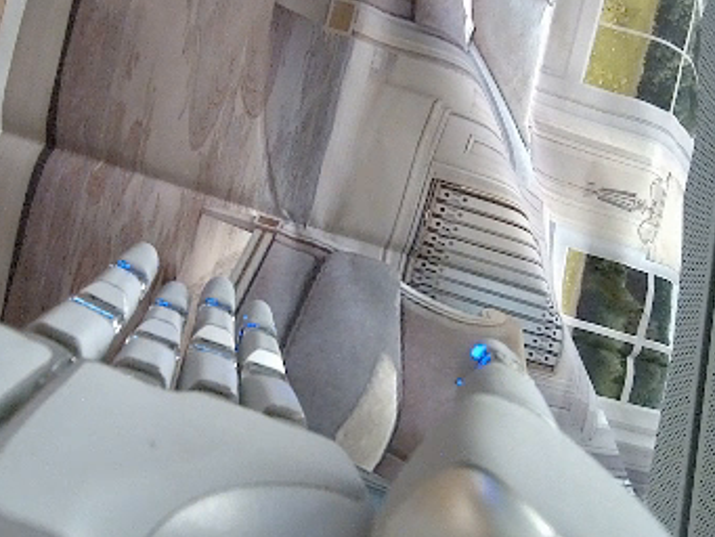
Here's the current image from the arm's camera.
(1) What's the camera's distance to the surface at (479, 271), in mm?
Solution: 487 mm
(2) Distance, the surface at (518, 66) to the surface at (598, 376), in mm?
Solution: 383 mm
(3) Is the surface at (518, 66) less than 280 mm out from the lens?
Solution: nope
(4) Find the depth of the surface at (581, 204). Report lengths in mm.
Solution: 660 mm
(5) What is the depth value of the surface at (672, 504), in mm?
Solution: 1294 mm
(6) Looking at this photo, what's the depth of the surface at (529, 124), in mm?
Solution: 630 mm
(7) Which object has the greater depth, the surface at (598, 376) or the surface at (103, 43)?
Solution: the surface at (598, 376)
